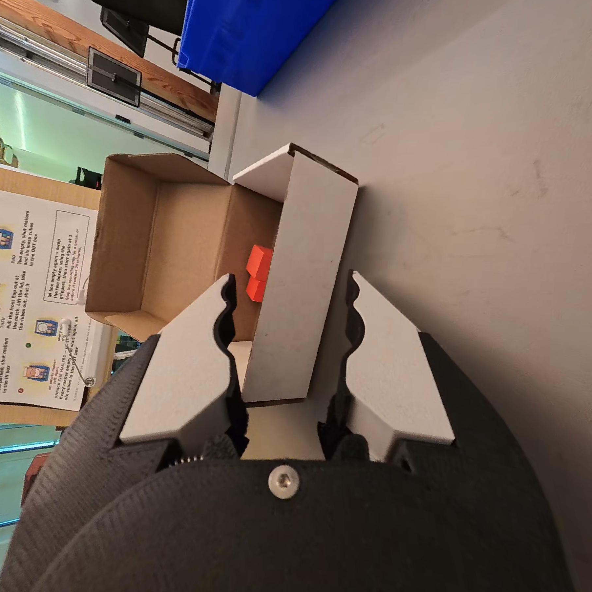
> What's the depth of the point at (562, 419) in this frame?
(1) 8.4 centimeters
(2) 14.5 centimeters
(1)
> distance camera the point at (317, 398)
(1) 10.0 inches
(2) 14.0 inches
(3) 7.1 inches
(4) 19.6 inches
(3)
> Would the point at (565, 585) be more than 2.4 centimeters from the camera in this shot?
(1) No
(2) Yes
(2)
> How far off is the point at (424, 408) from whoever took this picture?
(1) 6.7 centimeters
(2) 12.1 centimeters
(1)
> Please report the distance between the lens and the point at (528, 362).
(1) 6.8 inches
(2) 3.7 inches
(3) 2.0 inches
(2)
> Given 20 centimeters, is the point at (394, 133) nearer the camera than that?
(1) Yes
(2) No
(1)
